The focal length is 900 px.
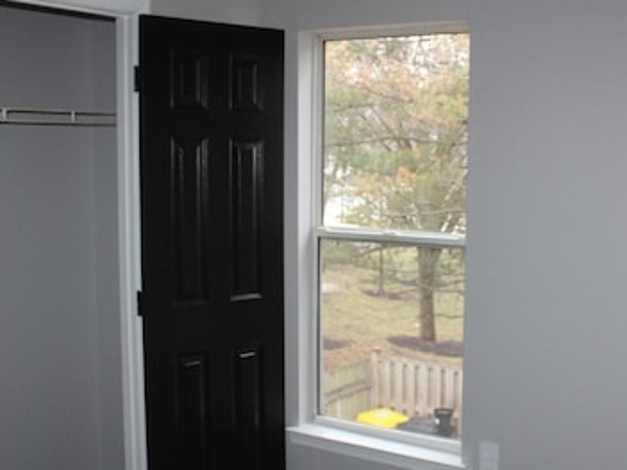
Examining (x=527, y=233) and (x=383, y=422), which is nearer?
(x=527, y=233)

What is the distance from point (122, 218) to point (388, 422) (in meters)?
1.43

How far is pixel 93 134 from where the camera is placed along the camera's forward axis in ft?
14.0

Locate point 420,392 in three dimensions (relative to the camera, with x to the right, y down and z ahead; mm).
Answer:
(461, 677, 3854)

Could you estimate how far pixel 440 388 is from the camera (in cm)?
379

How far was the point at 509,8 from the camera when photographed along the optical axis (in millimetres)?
3348

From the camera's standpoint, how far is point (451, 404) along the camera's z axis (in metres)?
3.76

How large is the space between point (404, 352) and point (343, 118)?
3.46 ft

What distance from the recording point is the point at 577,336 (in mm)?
3258

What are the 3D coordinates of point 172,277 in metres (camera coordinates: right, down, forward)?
(-0.54, 0.17, 3.60)

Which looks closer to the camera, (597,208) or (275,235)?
(597,208)

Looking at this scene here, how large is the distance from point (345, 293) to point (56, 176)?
1384mm

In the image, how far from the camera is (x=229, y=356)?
12.4 feet

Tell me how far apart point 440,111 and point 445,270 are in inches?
25.8

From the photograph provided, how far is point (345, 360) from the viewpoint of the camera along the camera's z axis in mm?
4072

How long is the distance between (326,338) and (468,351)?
2.64 feet

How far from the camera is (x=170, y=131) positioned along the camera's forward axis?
11.7 ft

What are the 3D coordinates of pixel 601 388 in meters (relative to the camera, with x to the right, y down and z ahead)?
(1.05, 0.56, 3.21)

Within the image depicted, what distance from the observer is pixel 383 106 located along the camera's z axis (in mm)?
3853

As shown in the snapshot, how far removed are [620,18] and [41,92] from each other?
2.46 meters

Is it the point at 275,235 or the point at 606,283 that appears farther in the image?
the point at 275,235
